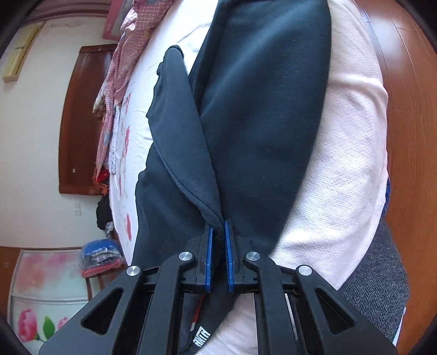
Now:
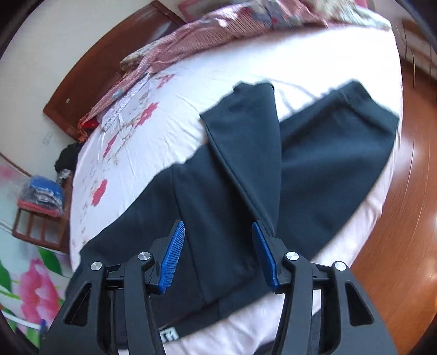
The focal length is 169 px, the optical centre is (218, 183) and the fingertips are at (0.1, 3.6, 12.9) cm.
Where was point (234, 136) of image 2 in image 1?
[159, 119]
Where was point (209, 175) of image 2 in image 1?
[158, 169]
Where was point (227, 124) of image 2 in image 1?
[157, 111]
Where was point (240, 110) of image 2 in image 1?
[162, 90]
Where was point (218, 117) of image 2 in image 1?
[153, 108]
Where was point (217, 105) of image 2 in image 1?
[153, 98]
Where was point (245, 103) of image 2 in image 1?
[163, 81]
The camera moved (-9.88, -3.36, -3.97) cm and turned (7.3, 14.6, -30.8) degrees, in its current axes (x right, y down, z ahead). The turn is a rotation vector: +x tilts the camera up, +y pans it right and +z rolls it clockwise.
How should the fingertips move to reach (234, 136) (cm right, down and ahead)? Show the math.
In image 1: (159, 119)
Lens distortion: small
With the camera's turn undone = (159, 119) rotated by (-7.3, -14.6, 30.8) degrees = (152, 104)
Shift in x = 152 - 234 = -82 px
Pixels from centre = 152 - 218 = -66 px
Depth = (focal length * move right - pixels from centre * move ahead) / shift = (169 * (-9.88) - (-66) * (-3.97)) / (-82) = (-1669.72 - 262.02) / (-82) = -1931.74 / (-82) = 23.6 cm
Right of the camera ~ 2.4 cm
Down from the camera ~ -6.7 cm
From the fingertips = (right, down, depth) - fingertips = (2.4, -6.7, 23.6) - (0.1, 3.6, 12.9) = (2.3, -10.3, 10.7) cm
Between the fingers? no
